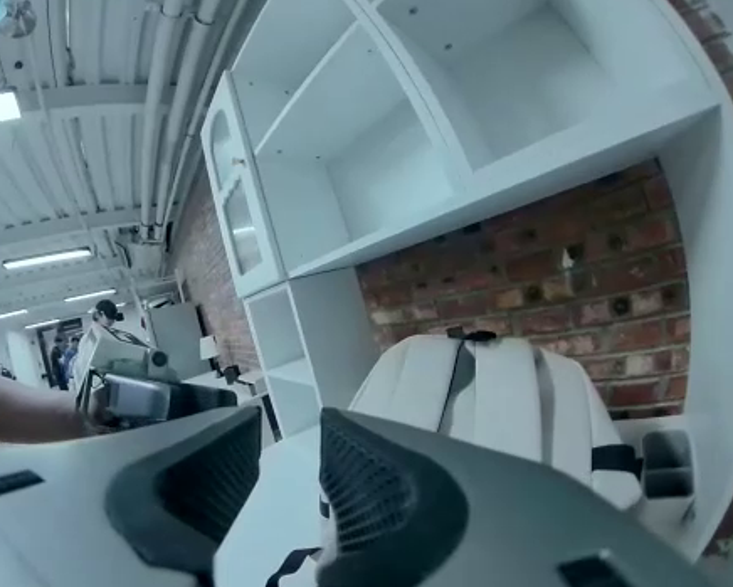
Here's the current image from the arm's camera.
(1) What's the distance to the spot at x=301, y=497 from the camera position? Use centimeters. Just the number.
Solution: 48.4
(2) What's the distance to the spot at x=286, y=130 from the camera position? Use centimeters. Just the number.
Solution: 48.1
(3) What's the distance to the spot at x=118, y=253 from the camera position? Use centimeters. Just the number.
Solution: 234.5
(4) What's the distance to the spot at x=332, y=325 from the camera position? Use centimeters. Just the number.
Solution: 61.8
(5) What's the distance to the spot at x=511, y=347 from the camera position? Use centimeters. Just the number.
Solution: 32.9
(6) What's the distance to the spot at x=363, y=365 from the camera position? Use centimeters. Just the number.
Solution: 67.8
